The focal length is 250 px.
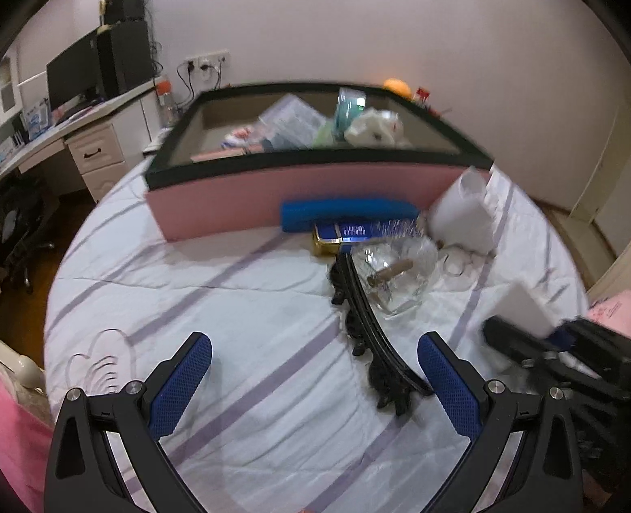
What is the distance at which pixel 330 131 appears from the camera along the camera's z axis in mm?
226

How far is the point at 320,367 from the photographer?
0.375 feet

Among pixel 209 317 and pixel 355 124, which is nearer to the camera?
pixel 209 317

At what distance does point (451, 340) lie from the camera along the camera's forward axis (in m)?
0.126

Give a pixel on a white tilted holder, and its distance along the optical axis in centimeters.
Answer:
(464, 214), 14.6 centimeters

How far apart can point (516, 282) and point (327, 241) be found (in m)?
0.161

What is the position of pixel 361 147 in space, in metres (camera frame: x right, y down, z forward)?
(0.029, -0.069, 0.147)

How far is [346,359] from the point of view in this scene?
11.8cm

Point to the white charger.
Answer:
[525,312]

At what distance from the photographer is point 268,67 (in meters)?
0.968

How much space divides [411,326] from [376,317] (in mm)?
22

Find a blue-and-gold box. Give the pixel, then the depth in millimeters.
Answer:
(342, 236), 158 millimeters

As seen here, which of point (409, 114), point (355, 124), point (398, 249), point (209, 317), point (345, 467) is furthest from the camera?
point (409, 114)

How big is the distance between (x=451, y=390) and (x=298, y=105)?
0.826ft

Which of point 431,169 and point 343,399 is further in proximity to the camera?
point 431,169

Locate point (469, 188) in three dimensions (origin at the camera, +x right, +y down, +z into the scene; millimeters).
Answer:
(121, -54, 164)

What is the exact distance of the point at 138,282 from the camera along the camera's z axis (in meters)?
0.135

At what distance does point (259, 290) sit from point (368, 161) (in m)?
0.107

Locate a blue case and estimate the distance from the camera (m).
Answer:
[346,214], 0.167 m

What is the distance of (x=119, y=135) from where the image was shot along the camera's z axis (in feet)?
2.197

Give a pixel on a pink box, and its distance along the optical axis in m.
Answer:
(254, 193), 0.152 m

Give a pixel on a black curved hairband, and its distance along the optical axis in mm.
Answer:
(374, 338), 114 mm

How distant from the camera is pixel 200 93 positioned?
25.7cm
